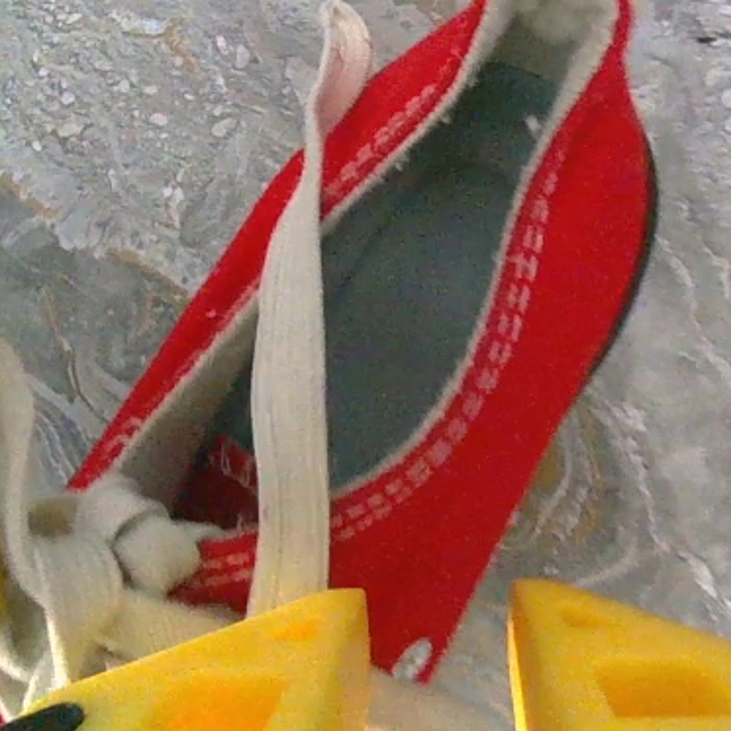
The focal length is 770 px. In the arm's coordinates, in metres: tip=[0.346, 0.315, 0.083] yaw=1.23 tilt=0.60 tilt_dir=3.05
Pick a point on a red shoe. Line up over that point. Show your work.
Red shoe: pixel (490, 165)
Spot straight below the gripper: (460, 591)
Gap right in the picture: about 0.008 m
Gap up in the picture: about 0.059 m
Picture right, in the arm's axes = (cos(yaw), sin(yaw)) = (cos(1.23), sin(1.23)) = (0.334, 0.942)
Picture up, in the arm's axes = (-sin(yaw), cos(yaw)) = (-0.942, 0.334)
Move = gap right * picture right + gap up * picture up = 0.008 * (0.334, 0.942) + 0.059 * (-0.942, 0.334) = (-0.053, 0.027) m
New position = tip + move = (0.346, 0.315) + (-0.053, 0.027) = (0.293, 0.342) m
Length of the move = sqrt((-0.053)^2 + 0.027^2) = 0.059 m
Lined up before the move (within 0.02 m)? 0.059 >= 0.02, so no
